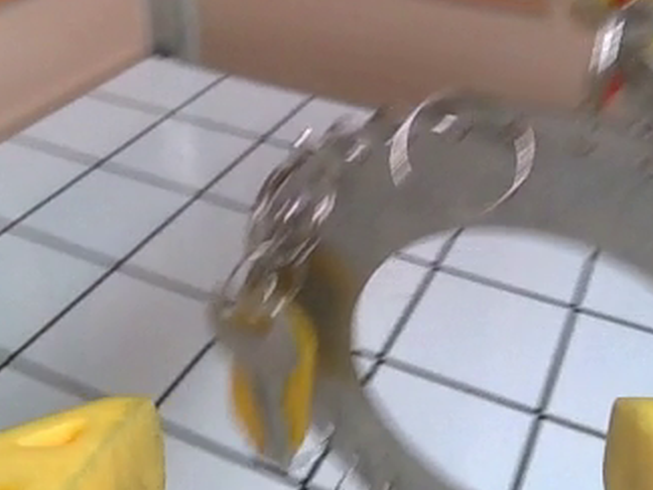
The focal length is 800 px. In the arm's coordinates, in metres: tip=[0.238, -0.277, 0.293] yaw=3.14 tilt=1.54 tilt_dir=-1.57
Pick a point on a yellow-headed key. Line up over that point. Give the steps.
Yellow-headed key: pixel (273, 372)
Where the gripper would land: below the picture
Offset right in the picture ≈ -0.022 m
Offset up in the picture ≈ 0.063 m
Picture right, in the arm's axes = (cos(yaw), sin(yaw)) = (cos(3.14), sin(3.14)) = (-1.000, 0.002)
Picture up, in the arm's axes = (-sin(yaw), cos(yaw)) = (-0.002, -1.000)
Move = offset right × picture right + offset up × picture up = -0.022 × (-1.000, 0.002) + 0.063 × (-0.002, -1.000) = (0.022, -0.063) m
Goal = tip + move = (0.238, -0.277) + (0.022, -0.063) = (0.260, -0.340) m
Length of the move = √(0.022² + (-0.063)²) = 0.067 m
Lined up to begin with (within 0.02 m)? 0.067 ≥ 0.02, so no
